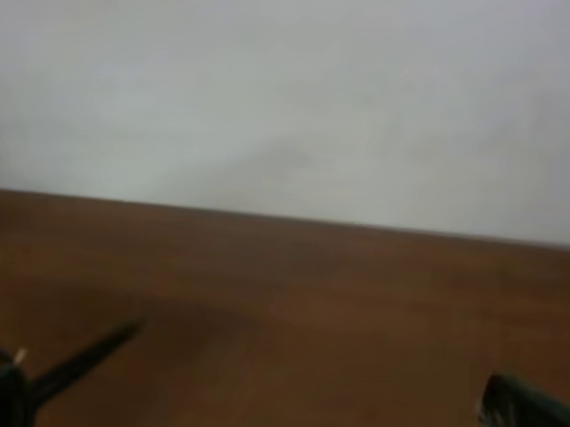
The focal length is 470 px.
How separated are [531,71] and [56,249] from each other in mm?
607

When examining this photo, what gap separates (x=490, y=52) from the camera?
40.4 centimetres

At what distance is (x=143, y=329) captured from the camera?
0.528m

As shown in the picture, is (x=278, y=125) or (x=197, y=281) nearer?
(x=278, y=125)

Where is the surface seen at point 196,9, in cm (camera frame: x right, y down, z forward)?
(-8.4, -19.1, 43.9)

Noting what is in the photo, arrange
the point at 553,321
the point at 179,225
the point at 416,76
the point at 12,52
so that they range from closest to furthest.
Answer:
the point at 416,76
the point at 553,321
the point at 12,52
the point at 179,225

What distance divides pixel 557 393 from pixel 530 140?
0.233m

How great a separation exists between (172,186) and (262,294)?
0.209 m

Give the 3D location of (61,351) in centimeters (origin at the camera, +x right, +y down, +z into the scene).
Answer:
(-26.0, 16.1, 52.2)

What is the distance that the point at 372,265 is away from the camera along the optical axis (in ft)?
1.809

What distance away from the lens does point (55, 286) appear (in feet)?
1.947

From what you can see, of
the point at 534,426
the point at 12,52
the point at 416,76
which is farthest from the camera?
the point at 12,52

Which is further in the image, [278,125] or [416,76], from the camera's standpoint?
[278,125]

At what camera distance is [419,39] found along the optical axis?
41.0 cm

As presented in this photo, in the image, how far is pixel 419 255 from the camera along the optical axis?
55.2 centimetres

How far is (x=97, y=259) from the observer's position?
0.619 meters

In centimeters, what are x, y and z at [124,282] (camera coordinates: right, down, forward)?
(-20.6, 8.9, 58.4)

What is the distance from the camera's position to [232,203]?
63.3cm

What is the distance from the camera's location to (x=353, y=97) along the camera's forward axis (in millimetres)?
467

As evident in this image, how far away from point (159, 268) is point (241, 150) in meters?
0.185

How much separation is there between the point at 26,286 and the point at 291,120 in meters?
0.415

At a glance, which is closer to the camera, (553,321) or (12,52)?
(553,321)

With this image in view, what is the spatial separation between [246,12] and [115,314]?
0.370 metres
